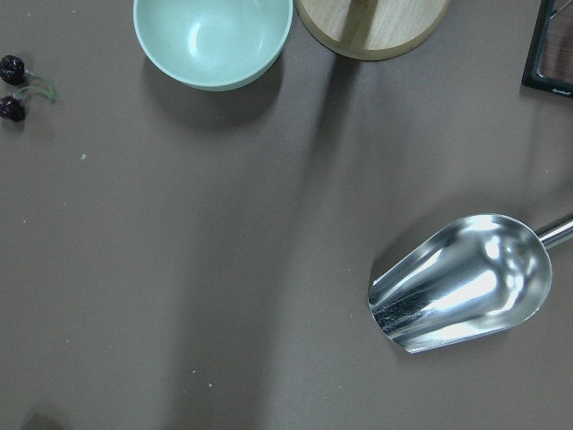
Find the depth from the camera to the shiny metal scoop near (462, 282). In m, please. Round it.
approx. 0.36 metres
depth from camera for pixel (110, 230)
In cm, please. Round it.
approx. 39 centimetres
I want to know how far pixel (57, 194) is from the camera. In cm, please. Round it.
approx. 40 centimetres
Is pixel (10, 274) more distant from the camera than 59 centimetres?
no
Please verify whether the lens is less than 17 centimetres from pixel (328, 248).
no
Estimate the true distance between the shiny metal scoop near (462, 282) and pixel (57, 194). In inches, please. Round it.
approx. 15 inches
